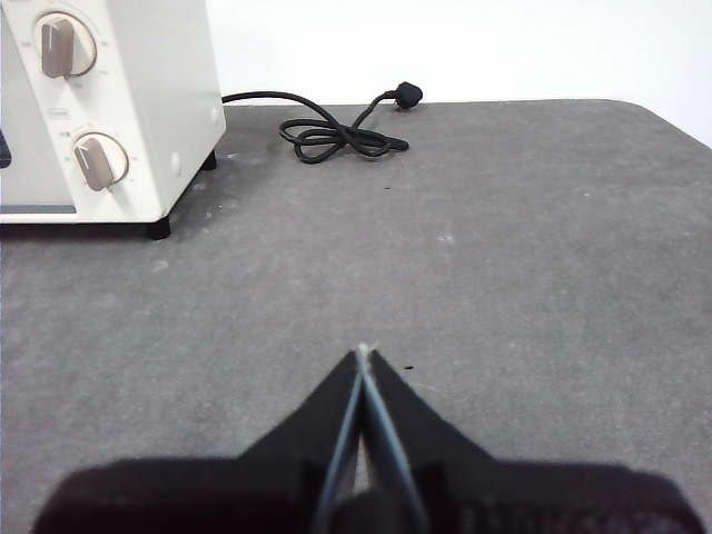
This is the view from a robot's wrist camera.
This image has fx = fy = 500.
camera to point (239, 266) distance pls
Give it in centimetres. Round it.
38
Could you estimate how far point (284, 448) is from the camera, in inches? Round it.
3
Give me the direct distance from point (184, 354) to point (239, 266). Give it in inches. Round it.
4
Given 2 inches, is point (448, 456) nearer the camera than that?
No
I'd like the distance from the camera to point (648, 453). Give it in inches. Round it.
10
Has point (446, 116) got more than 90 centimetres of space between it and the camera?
No
